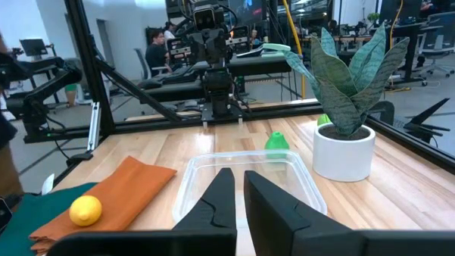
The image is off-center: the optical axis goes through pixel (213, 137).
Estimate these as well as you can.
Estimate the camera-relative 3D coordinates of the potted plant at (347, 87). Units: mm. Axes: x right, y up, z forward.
199, 76, 357
